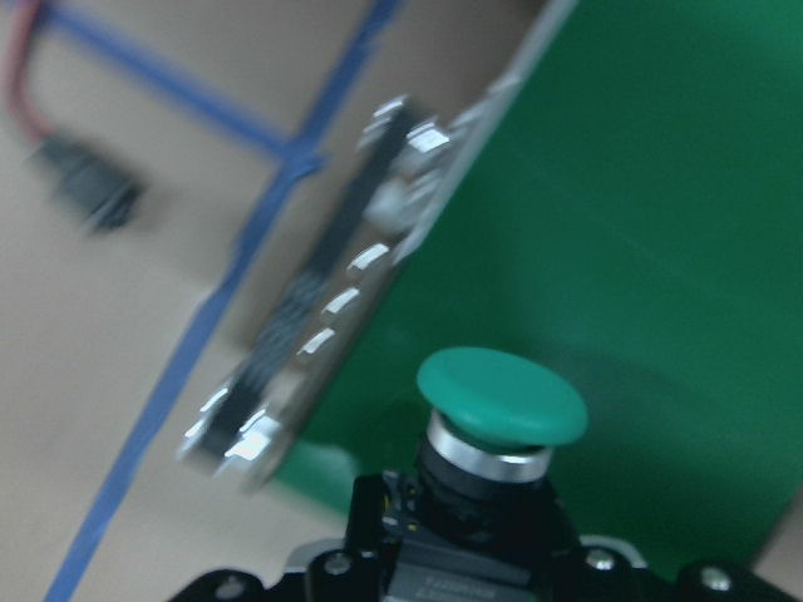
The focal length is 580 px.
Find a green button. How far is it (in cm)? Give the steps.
Location: (497, 395)
Endpoints: (419, 372), (585, 427)
Size in the image = sqrt((585 - 419)**2 + (427 - 372)**2) = 175 px
True size ~ 3.9 cm
Distance from the camera = focal length * true size / size in the image = 580 * 3.9 / 175 = 12.9 cm
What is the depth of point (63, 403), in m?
0.237
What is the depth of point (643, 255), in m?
0.166
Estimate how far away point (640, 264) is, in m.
0.166
